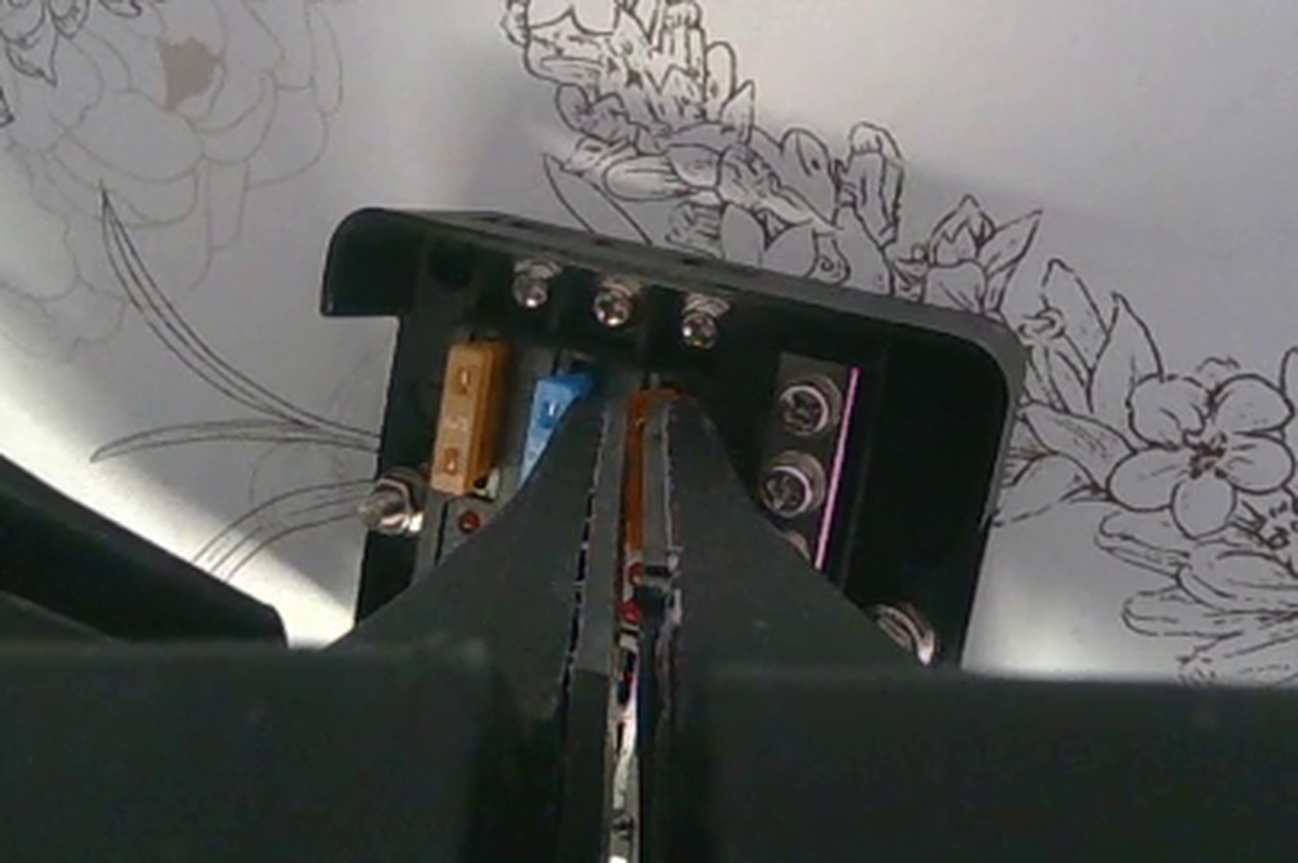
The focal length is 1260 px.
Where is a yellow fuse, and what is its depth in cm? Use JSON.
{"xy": [471, 391], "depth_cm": 16.4}
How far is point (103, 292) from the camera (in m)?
0.222
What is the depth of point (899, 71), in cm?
17.0
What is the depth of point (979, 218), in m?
0.168
